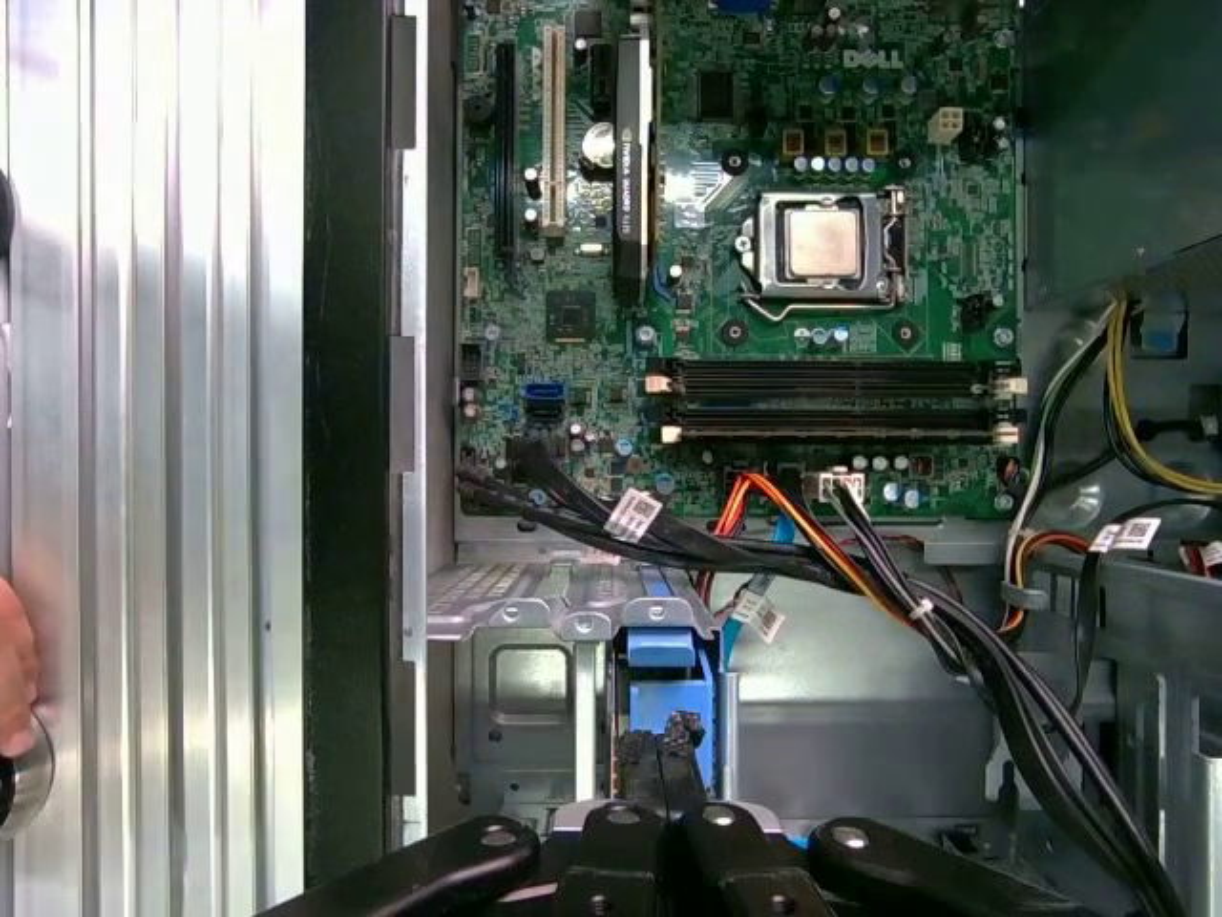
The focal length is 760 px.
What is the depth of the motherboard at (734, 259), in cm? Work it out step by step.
Real size ≈ 24.5 cm
Opposite edges: (461, 259), (1018, 259)
Size in pixels = 1018 - 461 = 557 px
Distance from the camera = focal length × real size / size in pixels = 760 × 24.5 / 557 = 33.4 cm
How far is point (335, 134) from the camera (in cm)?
17.1
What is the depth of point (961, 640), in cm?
27.4
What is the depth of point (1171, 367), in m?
0.341
